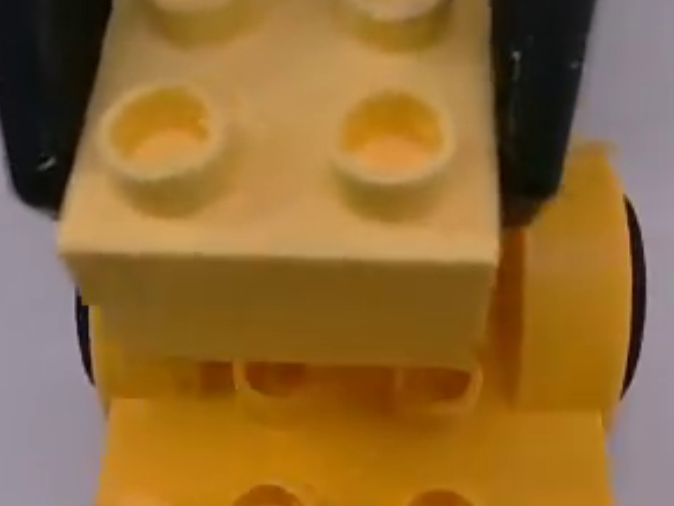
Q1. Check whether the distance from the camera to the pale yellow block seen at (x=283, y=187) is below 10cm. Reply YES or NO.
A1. YES

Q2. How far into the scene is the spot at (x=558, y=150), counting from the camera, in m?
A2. 0.071m

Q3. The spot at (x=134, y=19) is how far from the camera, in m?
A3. 0.075m

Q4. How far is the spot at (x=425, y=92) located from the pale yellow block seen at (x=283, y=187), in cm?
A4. 1.4cm

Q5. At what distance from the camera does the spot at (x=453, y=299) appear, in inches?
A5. 2.8in

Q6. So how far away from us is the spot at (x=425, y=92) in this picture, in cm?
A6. 7.2cm

